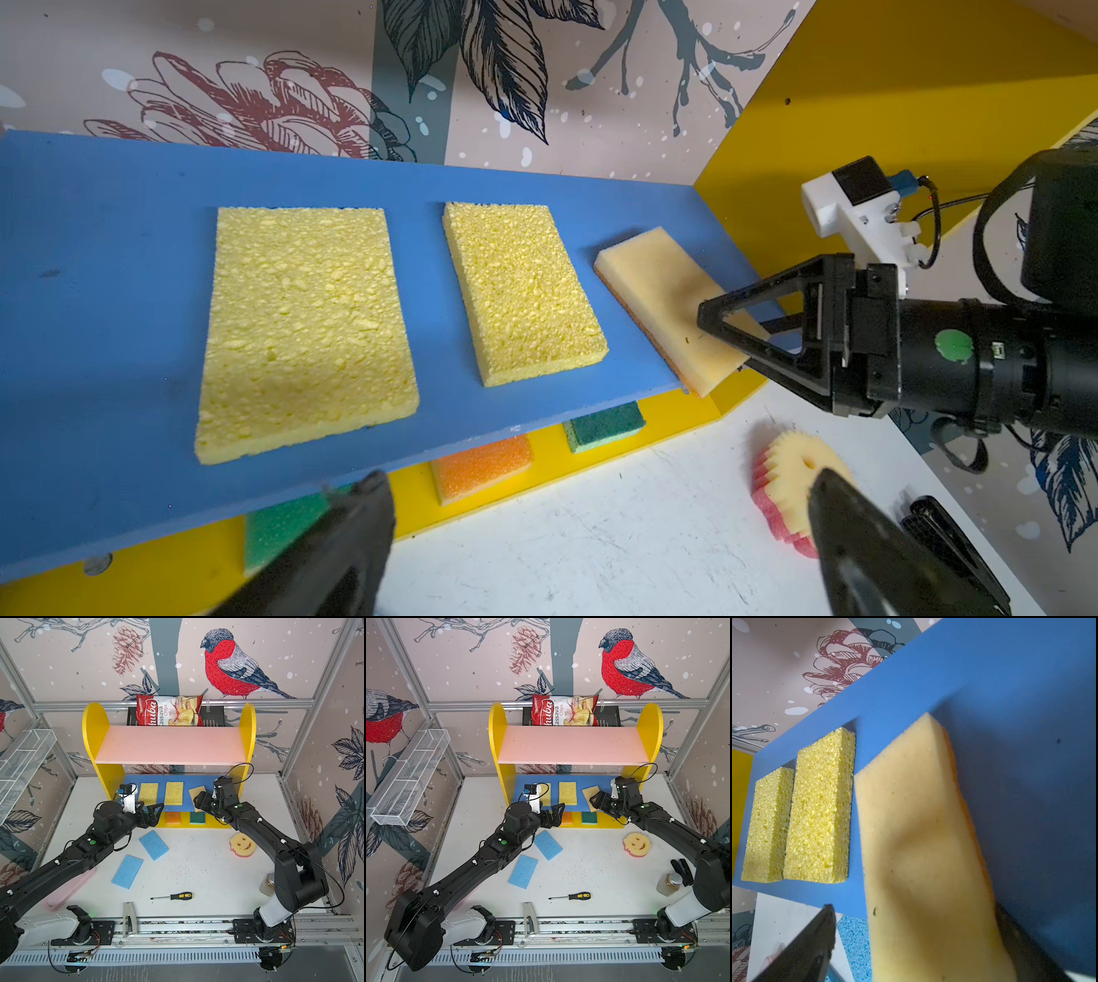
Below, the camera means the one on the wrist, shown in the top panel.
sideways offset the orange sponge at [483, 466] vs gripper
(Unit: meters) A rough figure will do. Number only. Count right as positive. -0.08
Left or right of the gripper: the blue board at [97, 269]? left
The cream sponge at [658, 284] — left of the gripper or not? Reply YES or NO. NO.
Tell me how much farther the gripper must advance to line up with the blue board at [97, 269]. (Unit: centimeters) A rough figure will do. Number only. 10
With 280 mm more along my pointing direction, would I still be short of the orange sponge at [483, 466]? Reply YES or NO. NO.
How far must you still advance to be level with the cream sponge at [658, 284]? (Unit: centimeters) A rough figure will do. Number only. 20
